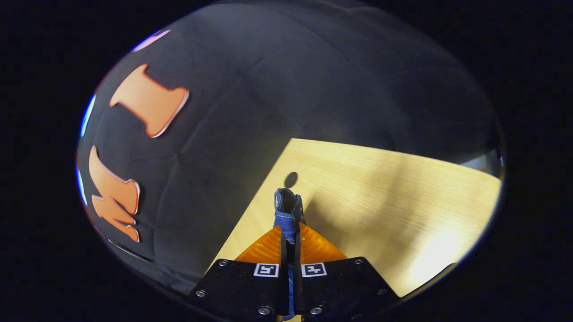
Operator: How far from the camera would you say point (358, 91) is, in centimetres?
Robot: 37.8
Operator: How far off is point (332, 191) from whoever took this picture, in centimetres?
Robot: 27.0
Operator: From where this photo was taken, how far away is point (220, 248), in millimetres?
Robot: 433
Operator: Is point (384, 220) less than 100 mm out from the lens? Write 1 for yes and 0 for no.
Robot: 0
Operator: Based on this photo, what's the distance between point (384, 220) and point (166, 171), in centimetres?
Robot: 46.4
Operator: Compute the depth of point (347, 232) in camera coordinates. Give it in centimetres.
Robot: 19.2
